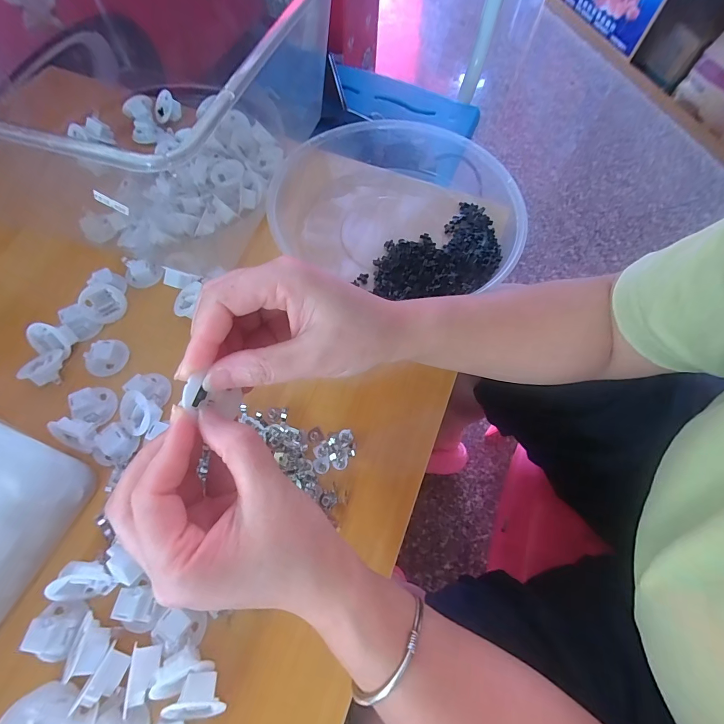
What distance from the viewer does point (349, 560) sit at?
18.0 cm

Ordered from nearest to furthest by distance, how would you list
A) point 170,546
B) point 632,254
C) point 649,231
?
point 170,546 < point 632,254 < point 649,231

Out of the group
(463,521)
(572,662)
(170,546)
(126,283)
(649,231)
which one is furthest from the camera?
(649,231)

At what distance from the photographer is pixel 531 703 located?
197 millimetres

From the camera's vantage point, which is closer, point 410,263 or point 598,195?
point 410,263

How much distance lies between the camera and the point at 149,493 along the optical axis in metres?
0.150

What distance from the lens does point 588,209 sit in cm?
129.6

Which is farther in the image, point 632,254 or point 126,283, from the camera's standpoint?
point 632,254

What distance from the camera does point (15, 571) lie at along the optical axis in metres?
0.227

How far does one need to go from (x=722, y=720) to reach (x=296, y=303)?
0.907ft

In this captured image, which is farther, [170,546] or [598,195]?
[598,195]

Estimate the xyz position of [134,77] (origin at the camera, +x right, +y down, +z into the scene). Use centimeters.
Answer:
(-36.4, -45.6, 58.4)

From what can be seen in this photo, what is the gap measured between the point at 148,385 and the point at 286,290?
17.7 centimetres

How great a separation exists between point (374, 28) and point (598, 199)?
39.43 inches

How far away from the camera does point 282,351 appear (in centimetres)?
18.2

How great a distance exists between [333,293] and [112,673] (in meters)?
0.249

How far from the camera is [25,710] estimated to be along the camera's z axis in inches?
7.82

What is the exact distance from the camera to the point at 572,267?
3.628 ft

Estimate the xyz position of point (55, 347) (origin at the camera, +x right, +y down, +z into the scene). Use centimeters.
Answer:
(-25.4, -1.2, 30.2)

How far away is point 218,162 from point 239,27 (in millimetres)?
214

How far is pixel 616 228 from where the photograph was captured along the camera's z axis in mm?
1279

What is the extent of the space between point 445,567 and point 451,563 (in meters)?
0.014

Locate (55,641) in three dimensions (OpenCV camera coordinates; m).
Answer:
(-0.184, 0.168, 0.219)
